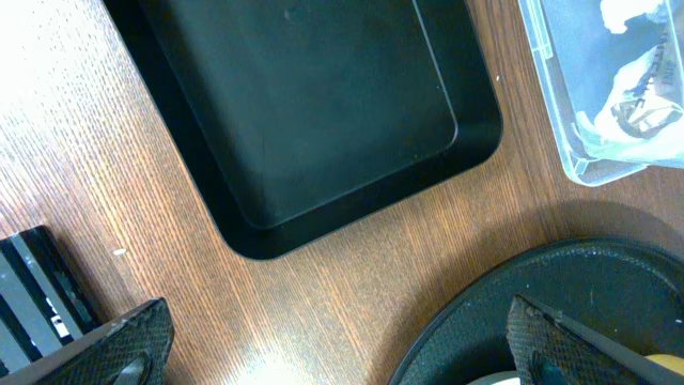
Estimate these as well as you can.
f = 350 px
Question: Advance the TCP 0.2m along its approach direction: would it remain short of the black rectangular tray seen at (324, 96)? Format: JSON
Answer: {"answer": false}

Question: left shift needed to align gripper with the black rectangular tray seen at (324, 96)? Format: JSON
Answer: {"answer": true}

